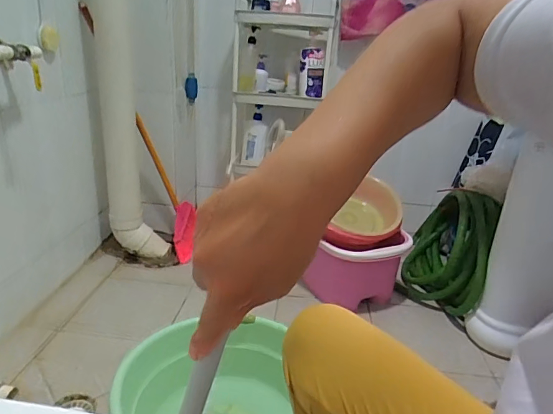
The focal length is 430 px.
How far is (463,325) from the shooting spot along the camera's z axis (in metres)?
1.25

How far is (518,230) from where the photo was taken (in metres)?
1.13

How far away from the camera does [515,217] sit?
111.5 centimetres

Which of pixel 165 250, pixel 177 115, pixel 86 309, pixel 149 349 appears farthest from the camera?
pixel 177 115

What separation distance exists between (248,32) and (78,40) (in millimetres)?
552

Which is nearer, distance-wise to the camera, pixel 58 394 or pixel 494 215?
pixel 58 394

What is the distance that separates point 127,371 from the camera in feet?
2.84

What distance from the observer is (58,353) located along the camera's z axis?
110.5 centimetres

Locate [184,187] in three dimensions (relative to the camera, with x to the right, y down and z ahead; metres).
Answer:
(-0.388, -0.083, 1.801)

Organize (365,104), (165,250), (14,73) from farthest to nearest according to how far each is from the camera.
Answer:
(165,250), (14,73), (365,104)

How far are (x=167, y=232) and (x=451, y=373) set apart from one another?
3.650ft

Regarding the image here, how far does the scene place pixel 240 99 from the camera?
4.900ft

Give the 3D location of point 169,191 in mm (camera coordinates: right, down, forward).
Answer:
(-414, -59, 1650)

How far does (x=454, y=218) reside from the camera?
61.06 inches

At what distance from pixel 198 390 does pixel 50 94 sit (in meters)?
1.13

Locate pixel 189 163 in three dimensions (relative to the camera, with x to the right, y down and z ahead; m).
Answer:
(-0.364, -0.180, 1.771)

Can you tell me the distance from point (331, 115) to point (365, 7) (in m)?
1.51

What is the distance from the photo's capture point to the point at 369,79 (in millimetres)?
298

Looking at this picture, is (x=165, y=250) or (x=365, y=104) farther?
(x=165, y=250)

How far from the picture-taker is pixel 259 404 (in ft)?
3.09

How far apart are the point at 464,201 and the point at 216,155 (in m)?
1.00

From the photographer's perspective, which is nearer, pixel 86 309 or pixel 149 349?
pixel 149 349

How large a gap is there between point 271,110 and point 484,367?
1042mm
